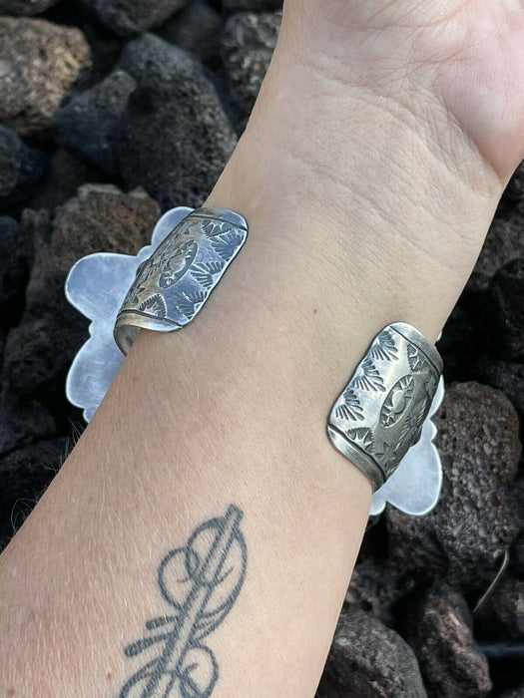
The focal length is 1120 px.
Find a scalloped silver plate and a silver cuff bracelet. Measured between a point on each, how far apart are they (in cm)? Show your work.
Scalloped silver plate: at (104, 362), depth ≈ 27.4 cm
Silver cuff bracelet: at (385, 402), depth ≈ 22.9 cm
Offset across the image ≈ 6.4 cm
Depth offset = 27.4 - 22.9 = 4.5 cm
Straight-line distance = sqrt(offset across the image^2 + depth offset^2) = sqrt(6.4^2 + 4.5^2) = 7.8 cm
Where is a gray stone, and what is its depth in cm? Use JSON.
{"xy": [464, 493], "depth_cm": 27.2}
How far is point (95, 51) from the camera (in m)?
0.36
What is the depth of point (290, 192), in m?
0.25
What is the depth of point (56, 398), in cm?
29.4
